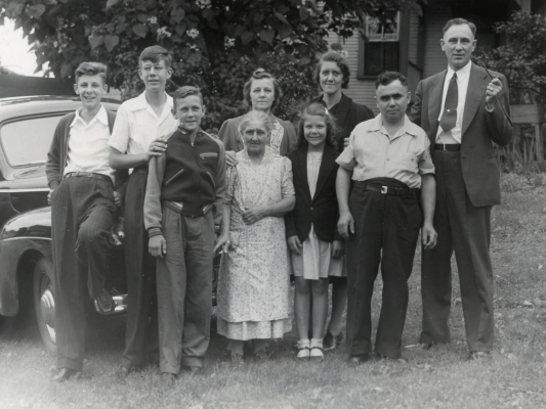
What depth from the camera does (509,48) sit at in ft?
45.4

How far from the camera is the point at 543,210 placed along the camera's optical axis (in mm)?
9335

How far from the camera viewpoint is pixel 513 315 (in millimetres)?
6145

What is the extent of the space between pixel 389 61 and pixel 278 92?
1223 cm

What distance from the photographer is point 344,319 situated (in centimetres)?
646

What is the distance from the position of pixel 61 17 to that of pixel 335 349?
5.55 metres

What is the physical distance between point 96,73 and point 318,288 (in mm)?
2062

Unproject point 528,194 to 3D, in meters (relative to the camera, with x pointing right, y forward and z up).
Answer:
(3.48, 10.47, 0.13)

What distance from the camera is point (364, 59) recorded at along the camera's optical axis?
1746 centimetres

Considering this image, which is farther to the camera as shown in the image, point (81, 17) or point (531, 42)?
point (531, 42)

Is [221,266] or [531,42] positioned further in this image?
[531,42]

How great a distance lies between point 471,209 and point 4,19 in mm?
6203

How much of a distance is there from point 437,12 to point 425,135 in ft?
43.2

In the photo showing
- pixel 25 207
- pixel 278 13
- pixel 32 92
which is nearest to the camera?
pixel 25 207

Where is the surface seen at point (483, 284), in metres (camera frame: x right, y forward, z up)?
(1.40, 5.11, -0.53)

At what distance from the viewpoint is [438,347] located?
5.42 m

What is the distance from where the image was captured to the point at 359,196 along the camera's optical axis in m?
5.03

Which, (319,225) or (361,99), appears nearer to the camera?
(319,225)

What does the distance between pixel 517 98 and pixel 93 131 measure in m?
10.9

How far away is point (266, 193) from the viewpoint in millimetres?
5212

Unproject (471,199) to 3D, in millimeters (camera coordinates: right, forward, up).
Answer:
(1304, 5042, 30)

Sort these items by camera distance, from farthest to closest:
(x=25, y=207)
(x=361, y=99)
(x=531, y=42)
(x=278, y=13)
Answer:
(x=361, y=99)
(x=531, y=42)
(x=278, y=13)
(x=25, y=207)

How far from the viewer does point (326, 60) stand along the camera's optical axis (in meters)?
5.52
